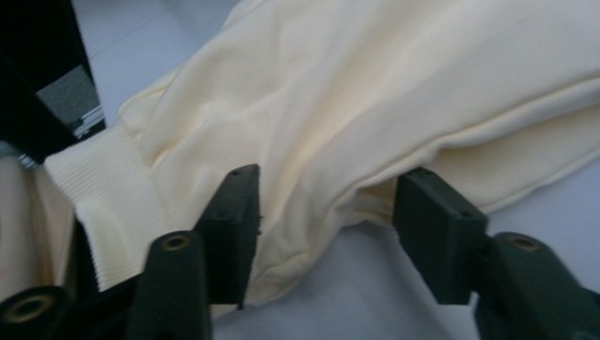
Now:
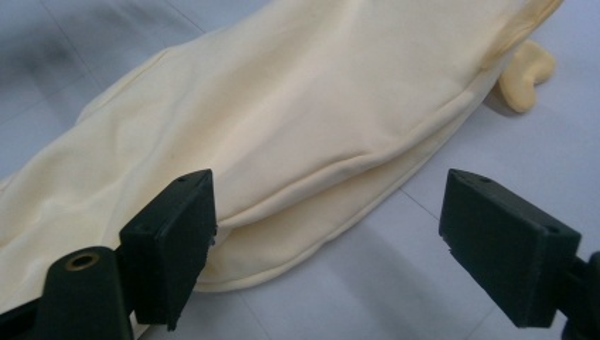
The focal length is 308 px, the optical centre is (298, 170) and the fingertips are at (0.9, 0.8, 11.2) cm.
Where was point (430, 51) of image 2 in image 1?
out of view
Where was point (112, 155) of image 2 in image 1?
[275, 60]
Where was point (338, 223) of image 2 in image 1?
[559, 166]
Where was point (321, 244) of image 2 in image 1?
[534, 189]
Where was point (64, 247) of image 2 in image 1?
[229, 158]
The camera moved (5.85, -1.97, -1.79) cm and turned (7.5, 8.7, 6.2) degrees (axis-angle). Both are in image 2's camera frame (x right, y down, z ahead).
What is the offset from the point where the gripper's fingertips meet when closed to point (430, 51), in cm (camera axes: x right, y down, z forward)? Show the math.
Match in image 1: out of view, so can't triangulate
Depth by eye ~ 16.2 cm
Right of the camera = (x - centre x) * depth / focal length = (430 - 298) * 16.2 / 308 = 6.9 cm
Down from the camera = (y - centre y) * depth / focal length = (51 - 170) * 16.2 / 308 = -6.3 cm
Offset = (right, down, depth) - fingertips = (6.9, -6.3, 16.2) - (0.9, 0.8, 11.2) = (6.0, -7.1, 5.0) cm
Between the fingers? no
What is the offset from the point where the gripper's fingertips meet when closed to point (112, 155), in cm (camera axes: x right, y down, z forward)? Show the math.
Match in image 1: (275, 60)
Lens distortion: small
Without the rotation = (275, 60) rotated by (-7.5, -8.7, -6.2) degrees = (219, 107)
Disparity in x = 219 - 112 = 107 px
Pixels from centre = 219 - 298 = -79 px
Depth = (focal length * move right - pixels from centre * move ahead) / disparity = (308 * 5.85 - (-79) * (-1.79)) / 107 = (1801.8 - 141.41) / 107 = 1660.39 / 107 = 15.5 cm
Right of the camera = (x - centre x) * depth / focal length = (112 - 298) * 15.5 / 308 = -9.4 cm
Down from the camera = (y - centre y) * depth / focal length = (155 - 170) * 15.5 / 308 = -0.8 cm
Offset = (right, down, depth) - fingertips = (-9.4, -0.8, 15.5) - (0.9, 0.8, 11.2) = (-10.3, -1.6, 4.3) cm
Between the fingers? no
